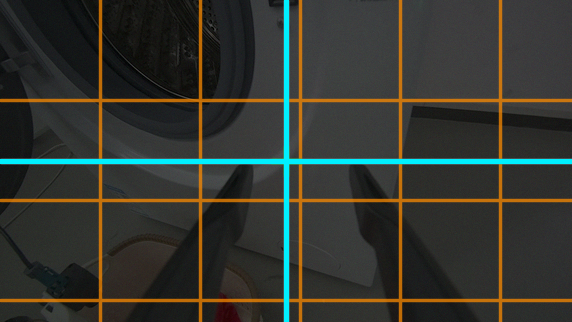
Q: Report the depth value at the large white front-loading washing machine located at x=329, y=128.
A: 22.0 centimeters
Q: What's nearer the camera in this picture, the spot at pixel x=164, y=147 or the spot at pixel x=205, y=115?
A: the spot at pixel x=205, y=115
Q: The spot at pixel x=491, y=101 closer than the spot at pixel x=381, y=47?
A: no
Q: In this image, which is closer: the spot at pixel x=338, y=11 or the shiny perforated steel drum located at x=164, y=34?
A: the spot at pixel x=338, y=11
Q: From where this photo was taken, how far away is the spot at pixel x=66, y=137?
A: 46.8 centimeters
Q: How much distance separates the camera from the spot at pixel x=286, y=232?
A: 40.3 centimeters
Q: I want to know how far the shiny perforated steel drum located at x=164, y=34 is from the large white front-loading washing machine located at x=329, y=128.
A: 58.4 centimeters
